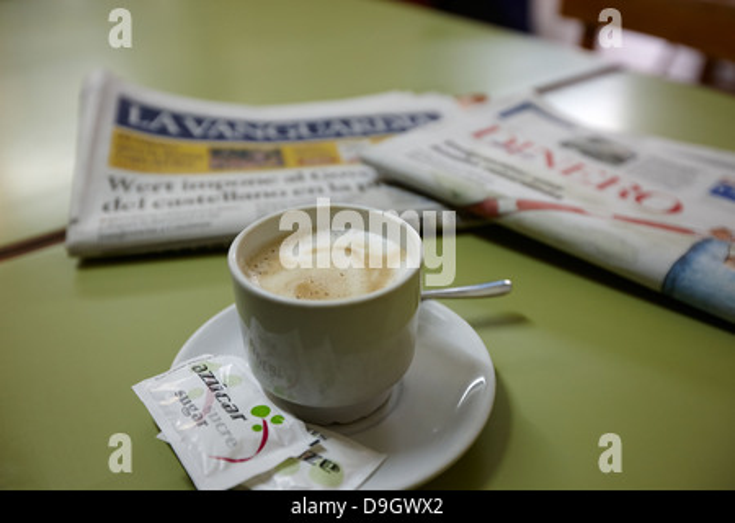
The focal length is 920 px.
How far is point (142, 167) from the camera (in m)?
0.560
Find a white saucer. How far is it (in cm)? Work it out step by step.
Position in the image: (415, 399)
Edges: (187, 344), (487, 415)
Size in the image = √((487 − 187)² + (415 − 344)²) = 308 px
Physical size ≈ 13.2 cm
Depth = focal length × physical size / size in the image = 920 × 13.2 / 308 = 39.4 cm
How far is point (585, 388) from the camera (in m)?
0.416
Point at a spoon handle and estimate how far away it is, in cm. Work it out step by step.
Position in the image: (471, 290)
Edges: (422, 295), (512, 286)
Size in the image = √((512 − 422)² + (295 − 286)²) = 90 px
Physical size ≈ 4.5 cm
Depth = focal length × physical size / size in the image = 920 × 4.5 / 90 = 46.0 cm
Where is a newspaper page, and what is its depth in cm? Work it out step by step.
Position in the image: (224, 162)
Edges: (74, 182), (456, 110)
Size in the image = √((456 − 74)² + (182 − 110)²) = 389 px
Physical size ≈ 24.2 cm
Depth = focal length × physical size / size in the image = 920 × 24.2 / 389 = 57.2 cm
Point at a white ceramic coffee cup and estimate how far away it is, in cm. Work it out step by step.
Position in the image: (329, 332)
Edges: (258, 221), (378, 407)
Size in the image = √((378 − 258)² + (407 − 221)²) = 221 px
Physical size ≈ 8.8 cm
Depth = focal length × physical size / size in the image = 920 × 8.8 / 221 = 36.6 cm
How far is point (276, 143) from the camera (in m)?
0.607
